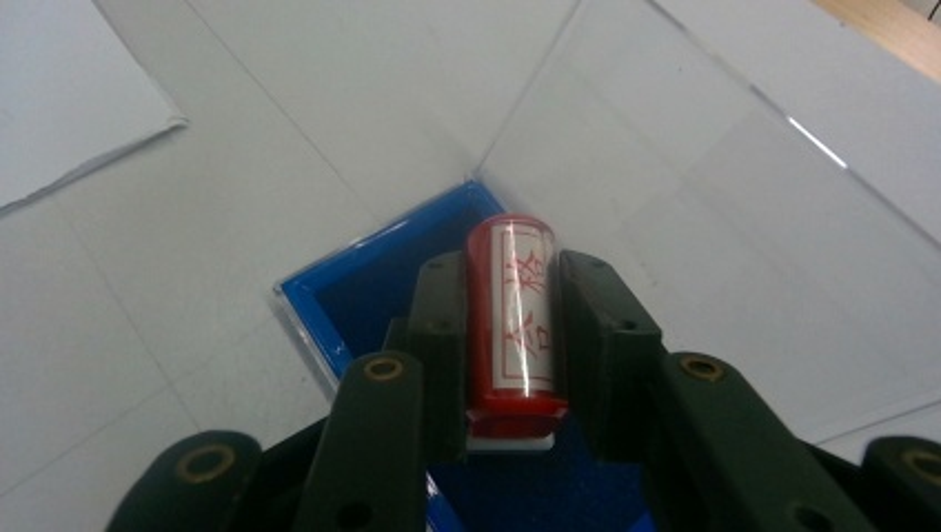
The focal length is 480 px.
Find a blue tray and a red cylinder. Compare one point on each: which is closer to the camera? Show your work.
Blue tray: pixel (544, 493), depth ≈ 14.4 cm
Red cylinder: pixel (518, 404), depth ≈ 8.3 cm
Depths: 8.3 < 14.4
Closer to the camera: red cylinder
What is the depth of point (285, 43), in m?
0.23
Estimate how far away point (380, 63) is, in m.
0.23
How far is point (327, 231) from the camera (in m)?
0.19
